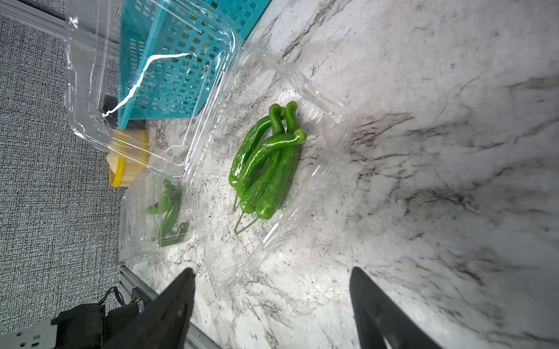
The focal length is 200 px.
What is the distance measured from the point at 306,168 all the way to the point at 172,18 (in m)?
0.193

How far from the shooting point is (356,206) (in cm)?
14.6

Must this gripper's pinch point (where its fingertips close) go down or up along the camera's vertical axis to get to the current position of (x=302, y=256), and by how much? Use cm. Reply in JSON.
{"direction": "down", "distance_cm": 2.2}

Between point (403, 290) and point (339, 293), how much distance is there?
4.4cm

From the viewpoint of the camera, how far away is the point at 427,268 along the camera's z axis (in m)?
0.116

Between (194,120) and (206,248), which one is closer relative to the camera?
(206,248)

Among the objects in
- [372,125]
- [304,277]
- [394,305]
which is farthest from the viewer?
[304,277]

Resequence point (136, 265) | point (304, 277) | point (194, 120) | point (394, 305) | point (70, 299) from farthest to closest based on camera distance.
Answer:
point (70, 299) → point (136, 265) → point (194, 120) → point (304, 277) → point (394, 305)

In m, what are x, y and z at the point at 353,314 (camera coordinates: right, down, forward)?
(0.059, 0.098, 0.142)

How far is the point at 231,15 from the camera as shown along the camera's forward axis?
227mm

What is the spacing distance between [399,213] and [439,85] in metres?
0.078

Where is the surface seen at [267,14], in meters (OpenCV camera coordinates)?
(-0.004, -0.176, 0.239)

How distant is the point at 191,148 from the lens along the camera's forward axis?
36.5 centimetres

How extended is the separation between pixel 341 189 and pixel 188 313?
0.406 ft

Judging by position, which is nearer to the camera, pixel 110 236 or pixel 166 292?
pixel 166 292

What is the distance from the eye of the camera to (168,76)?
0.250 metres

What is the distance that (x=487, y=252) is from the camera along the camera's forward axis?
100 mm

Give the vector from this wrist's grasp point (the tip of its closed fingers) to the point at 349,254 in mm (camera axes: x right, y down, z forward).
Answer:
(58, 9, 52)

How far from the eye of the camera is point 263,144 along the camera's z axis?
0.178 metres

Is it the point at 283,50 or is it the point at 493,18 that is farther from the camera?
the point at 283,50

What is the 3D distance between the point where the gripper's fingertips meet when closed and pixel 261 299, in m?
0.136

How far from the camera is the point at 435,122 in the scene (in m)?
0.119

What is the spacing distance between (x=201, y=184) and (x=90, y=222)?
0.586 metres

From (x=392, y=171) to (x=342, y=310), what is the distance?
0.337 ft

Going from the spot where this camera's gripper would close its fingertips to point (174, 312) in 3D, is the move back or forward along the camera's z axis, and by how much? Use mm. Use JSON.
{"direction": "back", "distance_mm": 20}

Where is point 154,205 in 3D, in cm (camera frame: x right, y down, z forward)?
(-19.0, 5.5, 31.8)

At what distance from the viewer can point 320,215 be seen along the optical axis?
6.54 inches
